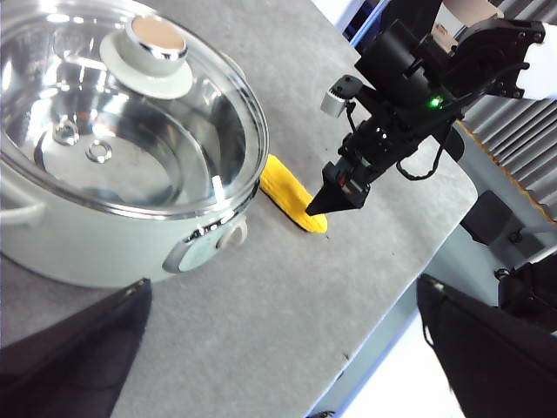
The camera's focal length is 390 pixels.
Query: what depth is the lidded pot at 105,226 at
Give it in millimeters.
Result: Maybe 271 millimeters.
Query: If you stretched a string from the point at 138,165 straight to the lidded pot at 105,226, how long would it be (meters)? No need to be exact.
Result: Somewhere around 0.18 meters.
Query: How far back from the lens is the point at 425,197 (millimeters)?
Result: 753 millimeters.
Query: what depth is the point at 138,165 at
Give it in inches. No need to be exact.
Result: 17 inches from the camera.
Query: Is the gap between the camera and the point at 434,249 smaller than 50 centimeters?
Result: Nope
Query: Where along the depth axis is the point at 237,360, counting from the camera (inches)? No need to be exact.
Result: Roughly 15 inches.
